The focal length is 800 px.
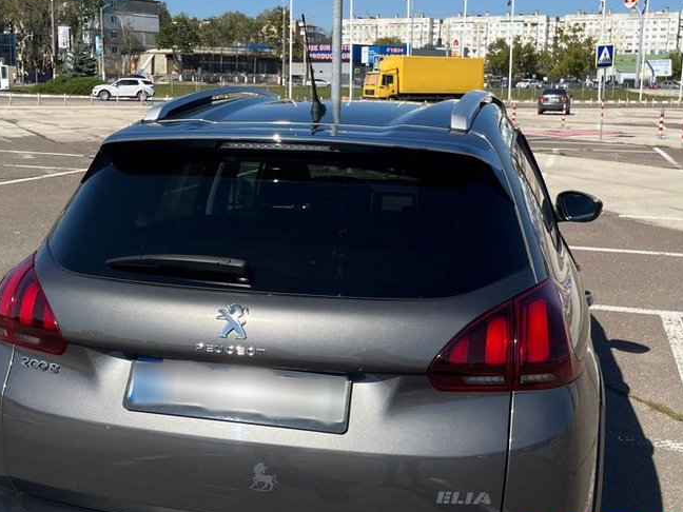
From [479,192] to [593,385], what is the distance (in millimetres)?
700

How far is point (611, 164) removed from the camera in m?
18.4

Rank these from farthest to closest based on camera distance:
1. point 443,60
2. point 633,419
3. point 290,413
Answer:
point 443,60, point 633,419, point 290,413

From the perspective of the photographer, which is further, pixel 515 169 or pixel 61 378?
pixel 515 169

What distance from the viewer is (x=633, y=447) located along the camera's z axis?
400 centimetres

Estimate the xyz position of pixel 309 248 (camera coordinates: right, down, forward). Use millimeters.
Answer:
(-89, -22, 2209)

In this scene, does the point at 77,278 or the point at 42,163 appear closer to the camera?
the point at 77,278

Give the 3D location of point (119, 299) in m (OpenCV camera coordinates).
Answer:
(-0.60, 0.12, 2.17)

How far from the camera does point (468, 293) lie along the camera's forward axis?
2.09m

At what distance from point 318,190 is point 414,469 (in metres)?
0.82

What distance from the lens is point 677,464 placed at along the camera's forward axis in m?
3.84

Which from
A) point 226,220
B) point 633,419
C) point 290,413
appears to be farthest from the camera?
point 633,419

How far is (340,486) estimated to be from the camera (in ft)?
6.48

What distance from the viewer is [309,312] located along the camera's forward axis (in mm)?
2048

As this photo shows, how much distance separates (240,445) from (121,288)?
55 cm

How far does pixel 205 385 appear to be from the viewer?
207cm

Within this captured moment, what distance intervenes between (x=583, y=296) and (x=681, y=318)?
3.53 metres

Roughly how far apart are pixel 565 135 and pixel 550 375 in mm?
27484

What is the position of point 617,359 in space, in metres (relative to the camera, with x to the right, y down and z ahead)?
(1.79, 0.68, 5.30)

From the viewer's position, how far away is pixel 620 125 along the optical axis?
34964 millimetres

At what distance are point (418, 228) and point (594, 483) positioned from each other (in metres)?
0.89

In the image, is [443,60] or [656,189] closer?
[656,189]

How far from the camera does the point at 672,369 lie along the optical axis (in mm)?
5140
